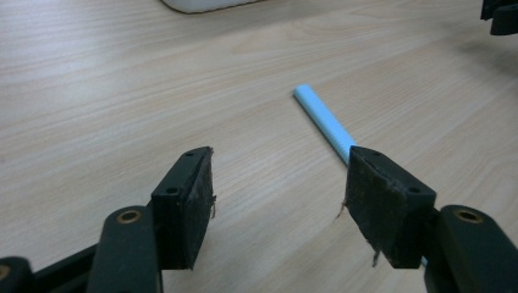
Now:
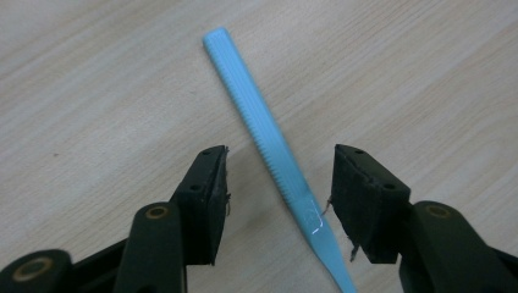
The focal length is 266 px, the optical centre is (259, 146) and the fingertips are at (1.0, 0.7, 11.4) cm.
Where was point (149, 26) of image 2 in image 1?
[257, 81]
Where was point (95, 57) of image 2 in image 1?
[218, 91]
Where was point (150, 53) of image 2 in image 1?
[257, 94]
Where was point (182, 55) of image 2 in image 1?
[278, 98]
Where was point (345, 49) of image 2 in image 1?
[384, 109]
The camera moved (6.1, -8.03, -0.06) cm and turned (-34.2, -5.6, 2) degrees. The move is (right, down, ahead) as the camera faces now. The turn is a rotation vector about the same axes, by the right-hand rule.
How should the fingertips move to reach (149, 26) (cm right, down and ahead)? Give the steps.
Same point in image 1: (257, 81)
Lens distortion: small
Corrected for the turn = (257, 81) rotated by (34.2, 5.6, -2) degrees = (282, -150)
Shift in y = -150 - 26 = -176 px
Pixels from centre = -150 - 146 = -296 px
Depth = (focal length * move down - pixels from centre * move ahead) / shift = (266 * (-8.03) - (-296) * (-0.06)) / (-176) = (-2135.98 - 17.76) / (-176) = -2153.74 / (-176) = 12.2 cm
Right of the camera = (x - centre x) * depth / focal length = (149 - 259) * 12.2 / 266 = -5.0 cm
Down from the camera = (y - centre y) * depth / focal length = (26 - 146) * 12.2 / 266 = -5.5 cm
Offset = (right, down, depth) - fingertips = (-5.0, -5.5, 12.2) - (1.0, 0.7, 11.4) = (-6.0, -6.2, 0.8) cm
If I closed now, would that point be between the fingertips? no
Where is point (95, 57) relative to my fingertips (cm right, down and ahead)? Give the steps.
Same point in image 1: (218, 91)
Lens distortion: small
Corrected for the turn = (218, 91) rotated by (34.2, 5.6, -2) degrees = (228, -124)
Shift in y = -124 - 57 = -181 px
Pixels from centre = -124 - 146 = -270 px
Depth = (focal length * move down - pixels from centre * move ahead) / shift = (266 * (-8.03) - (-270) * (-0.06)) / (-181) = (-2135.98 - 16.2) / (-181) = -2152.18 / (-181) = 11.9 cm
Right of the camera = (x - centre x) * depth / focal length = (95 - 259) * 11.9 / 266 = -7.3 cm
Down from the camera = (y - centre y) * depth / focal length = (57 - 146) * 11.9 / 266 = -4.0 cm
Offset = (right, down, depth) - fingertips = (-7.3, -4.0, 11.9) - (1.0, 0.7, 11.4) = (-8.3, -4.7, 0.5) cm
If I closed now, would that point be between the fingertips? no
